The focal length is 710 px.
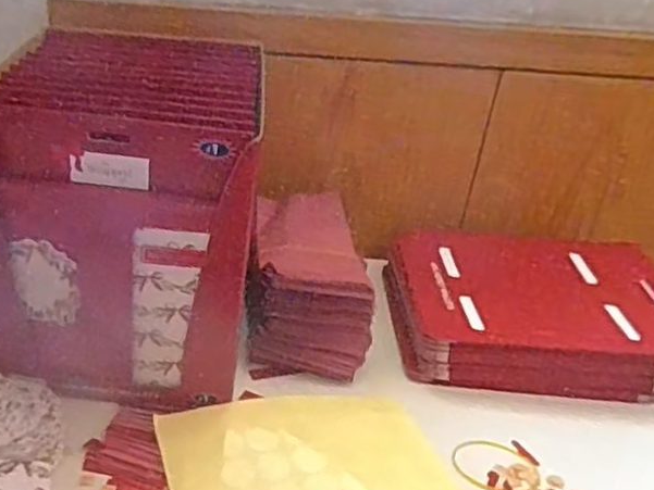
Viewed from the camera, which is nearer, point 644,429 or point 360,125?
point 644,429

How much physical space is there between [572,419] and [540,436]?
0.152 ft

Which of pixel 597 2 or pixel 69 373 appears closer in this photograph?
pixel 69 373

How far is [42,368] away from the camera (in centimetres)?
53.4

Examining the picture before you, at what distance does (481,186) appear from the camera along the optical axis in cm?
84.3

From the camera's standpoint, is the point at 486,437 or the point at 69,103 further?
the point at 486,437

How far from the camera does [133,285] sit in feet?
1.654

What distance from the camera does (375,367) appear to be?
651mm

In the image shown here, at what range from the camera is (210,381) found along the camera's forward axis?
56.0 cm

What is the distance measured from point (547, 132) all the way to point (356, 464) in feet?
1.551

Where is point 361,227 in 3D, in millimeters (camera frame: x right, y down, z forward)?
(36, -19, 834)

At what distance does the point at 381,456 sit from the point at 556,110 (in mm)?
464

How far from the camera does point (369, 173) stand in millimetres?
816

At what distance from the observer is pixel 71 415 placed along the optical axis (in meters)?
0.517

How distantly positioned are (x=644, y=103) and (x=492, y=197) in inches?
7.18

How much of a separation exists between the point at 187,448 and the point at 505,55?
524mm

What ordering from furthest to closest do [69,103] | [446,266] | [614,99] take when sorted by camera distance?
1. [614,99]
2. [446,266]
3. [69,103]

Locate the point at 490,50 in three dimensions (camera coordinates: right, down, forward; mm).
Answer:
(164, -200, 785)

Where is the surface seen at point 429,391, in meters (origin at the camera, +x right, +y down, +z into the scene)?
(0.087, 0.130, 0.642)

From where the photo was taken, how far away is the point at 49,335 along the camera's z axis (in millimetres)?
521

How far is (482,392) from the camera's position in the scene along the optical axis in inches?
26.03

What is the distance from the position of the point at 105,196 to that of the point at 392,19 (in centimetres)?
39.8

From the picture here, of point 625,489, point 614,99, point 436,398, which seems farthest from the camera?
point 614,99
